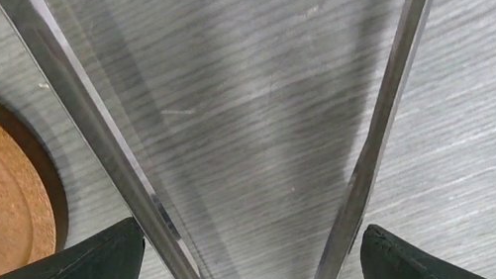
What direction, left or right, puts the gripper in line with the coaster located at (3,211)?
left
